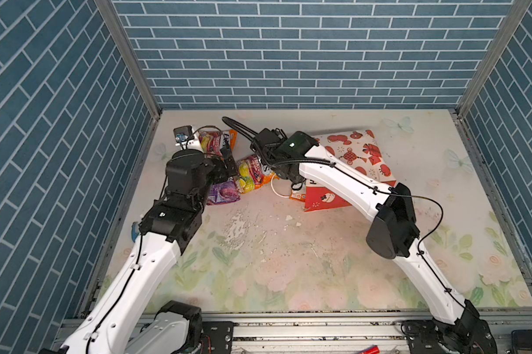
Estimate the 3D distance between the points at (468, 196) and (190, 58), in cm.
103.0
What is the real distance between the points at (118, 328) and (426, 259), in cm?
53.3
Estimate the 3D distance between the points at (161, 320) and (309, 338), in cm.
35.1
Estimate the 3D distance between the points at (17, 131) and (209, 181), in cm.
40.0
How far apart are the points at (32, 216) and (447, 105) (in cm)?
134.1
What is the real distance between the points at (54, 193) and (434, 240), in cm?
98.7
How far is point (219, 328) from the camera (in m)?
0.76
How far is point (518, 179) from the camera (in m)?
0.97
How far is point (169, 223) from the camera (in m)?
0.54
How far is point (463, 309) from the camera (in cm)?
65.5
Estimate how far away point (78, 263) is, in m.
0.83
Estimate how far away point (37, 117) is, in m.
0.71
